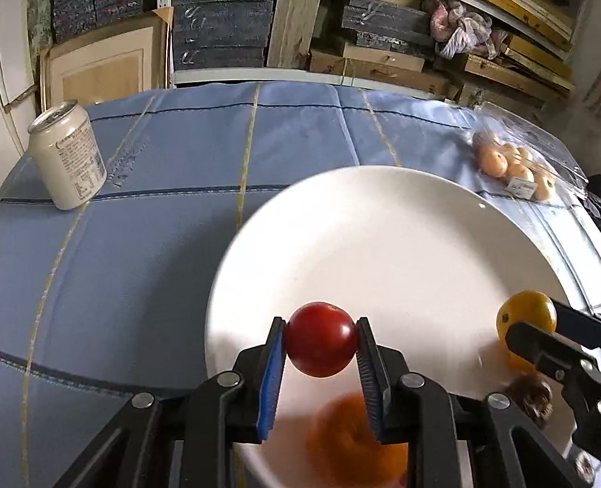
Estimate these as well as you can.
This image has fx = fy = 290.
How far apart are point <419, 66> and point <263, 243> in real space, point to point? 1209 millimetres
Point <103, 348> or point <270, 127>: which one is farther away from the camera? point <270, 127>
Find which of point <263, 243> and point <419, 66> lies farther from the camera. point <419, 66>
which of point <304, 56> and point <240, 305> does the camera see from farther away point <304, 56>
How much distance lies between point <304, 56> and point <270, 127>, point to point? 925 millimetres
